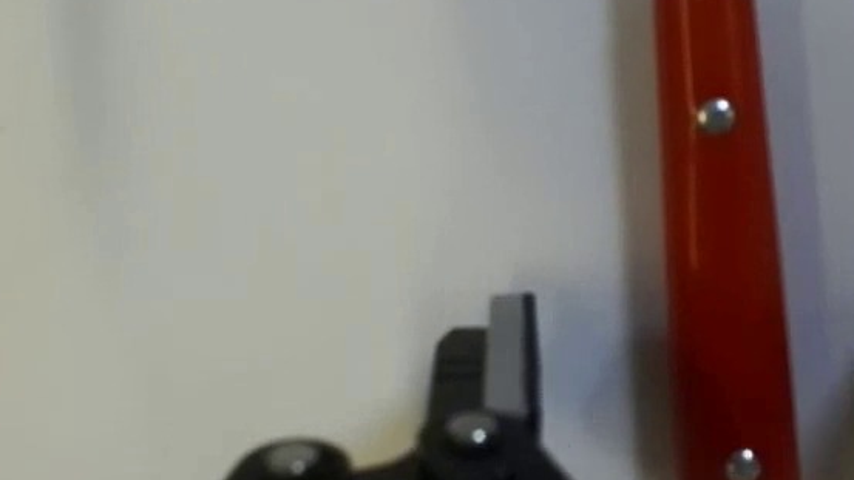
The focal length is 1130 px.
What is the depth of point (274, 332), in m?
0.183
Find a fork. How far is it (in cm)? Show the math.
Pixel: (717, 192)
Opposite edges: (659, 128), (767, 119)
Apparent size = √((767 − 659)² + (128 − 119)²) = 108 px
True size ≈ 1.5 cm
Distance = focal length × true size / apparent size = 1130 × 1.5 / 108 = 15.7 cm
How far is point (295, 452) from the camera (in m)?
0.115
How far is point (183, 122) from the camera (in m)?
0.181
